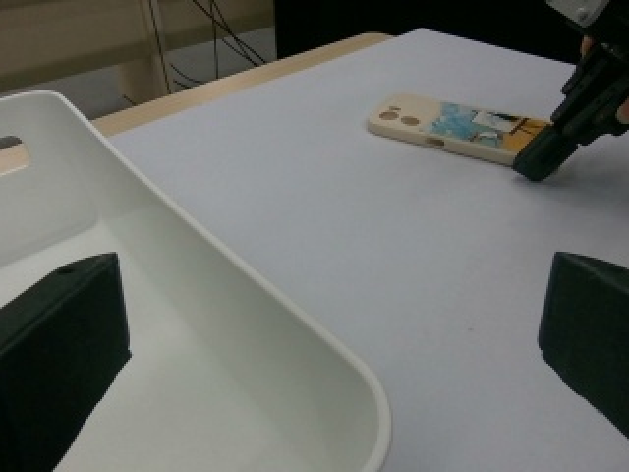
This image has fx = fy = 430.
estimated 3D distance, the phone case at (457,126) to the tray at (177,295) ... 11.6 in
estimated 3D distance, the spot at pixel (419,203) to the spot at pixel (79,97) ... 89.8 in
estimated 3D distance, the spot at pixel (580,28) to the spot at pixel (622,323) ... 10.6 in
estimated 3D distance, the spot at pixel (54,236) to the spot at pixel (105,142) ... 4.8 in
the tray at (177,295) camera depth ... 8.6 in
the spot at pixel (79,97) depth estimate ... 82.7 in
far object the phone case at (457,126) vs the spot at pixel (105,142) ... the phone case at (457,126)
